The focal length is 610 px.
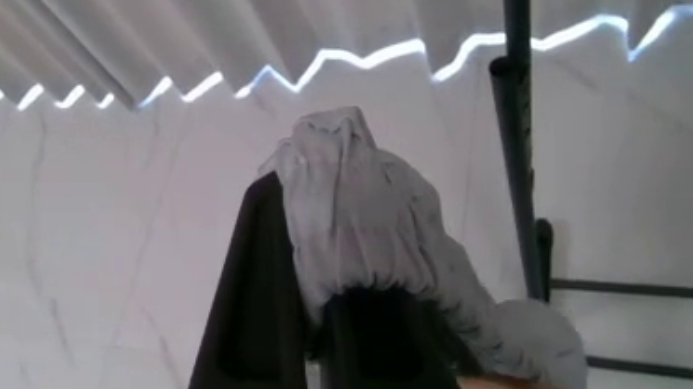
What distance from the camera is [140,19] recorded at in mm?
1546

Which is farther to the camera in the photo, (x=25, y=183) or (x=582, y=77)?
(x=25, y=183)

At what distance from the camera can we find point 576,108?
1414 mm

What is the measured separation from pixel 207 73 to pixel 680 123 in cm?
117.3

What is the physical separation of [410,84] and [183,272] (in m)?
0.744

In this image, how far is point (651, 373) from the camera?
3.729ft

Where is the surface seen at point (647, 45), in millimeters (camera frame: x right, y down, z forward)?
(638, -322, 1433)

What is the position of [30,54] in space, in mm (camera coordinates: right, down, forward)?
(-972, -436, 1735)

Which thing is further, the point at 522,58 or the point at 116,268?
the point at 116,268

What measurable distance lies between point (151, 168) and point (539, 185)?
101.7cm

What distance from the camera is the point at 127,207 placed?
5.379ft

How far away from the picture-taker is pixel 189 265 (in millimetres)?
1488

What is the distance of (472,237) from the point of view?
132.8 centimetres

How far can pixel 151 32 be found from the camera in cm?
159.5

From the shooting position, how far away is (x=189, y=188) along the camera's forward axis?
5.277 feet

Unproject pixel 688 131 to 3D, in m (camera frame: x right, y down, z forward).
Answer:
(0.666, -0.125, 1.324)

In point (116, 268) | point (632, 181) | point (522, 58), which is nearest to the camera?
point (522, 58)

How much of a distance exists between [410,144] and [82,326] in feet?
3.113

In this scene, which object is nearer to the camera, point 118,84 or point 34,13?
point 34,13

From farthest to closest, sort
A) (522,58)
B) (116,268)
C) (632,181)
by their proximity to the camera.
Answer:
(116,268)
(632,181)
(522,58)

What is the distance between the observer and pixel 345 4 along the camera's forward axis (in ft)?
4.968

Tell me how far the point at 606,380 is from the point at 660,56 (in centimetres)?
71.2

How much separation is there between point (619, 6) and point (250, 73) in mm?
907
